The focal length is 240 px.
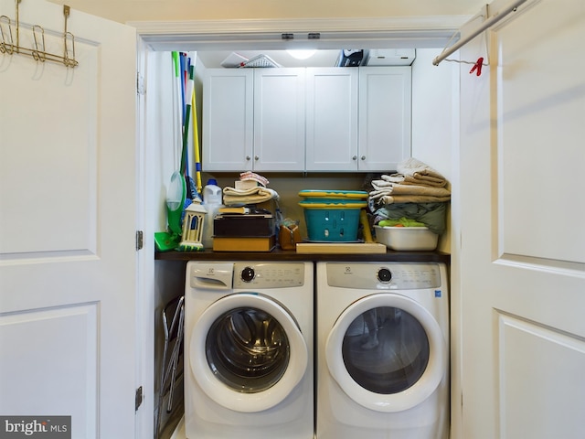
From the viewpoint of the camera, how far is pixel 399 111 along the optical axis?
5.82 feet

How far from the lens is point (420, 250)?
4.18ft

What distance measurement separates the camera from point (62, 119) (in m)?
0.91

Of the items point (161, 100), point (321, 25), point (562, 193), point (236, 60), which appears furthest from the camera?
point (236, 60)

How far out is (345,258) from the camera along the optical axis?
3.96ft

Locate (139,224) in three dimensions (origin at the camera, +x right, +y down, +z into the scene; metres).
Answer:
(-0.67, 0.02, 1.07)

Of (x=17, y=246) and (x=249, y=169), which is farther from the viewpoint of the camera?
(x=249, y=169)

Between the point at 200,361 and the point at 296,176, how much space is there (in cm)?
146

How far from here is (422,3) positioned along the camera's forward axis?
1.05 metres

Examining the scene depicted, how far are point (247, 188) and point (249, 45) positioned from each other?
0.69 meters

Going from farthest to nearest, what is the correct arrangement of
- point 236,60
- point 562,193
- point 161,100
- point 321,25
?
1. point 236,60
2. point 161,100
3. point 321,25
4. point 562,193

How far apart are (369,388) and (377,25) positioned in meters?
1.64

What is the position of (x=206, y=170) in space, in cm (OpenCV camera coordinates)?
(-65, -37, 184)

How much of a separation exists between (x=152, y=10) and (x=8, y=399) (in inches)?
64.0

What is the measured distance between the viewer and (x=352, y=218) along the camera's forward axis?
140 cm

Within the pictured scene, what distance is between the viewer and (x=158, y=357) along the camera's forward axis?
133cm

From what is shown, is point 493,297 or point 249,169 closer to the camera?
point 493,297

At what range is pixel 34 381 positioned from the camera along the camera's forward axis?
90 cm

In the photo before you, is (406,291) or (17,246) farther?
(406,291)

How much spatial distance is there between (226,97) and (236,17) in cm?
79

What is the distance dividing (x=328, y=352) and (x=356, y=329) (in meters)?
0.21

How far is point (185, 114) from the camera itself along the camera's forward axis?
1.53 m

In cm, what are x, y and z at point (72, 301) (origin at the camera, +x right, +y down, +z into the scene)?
(-84, 31, 93)
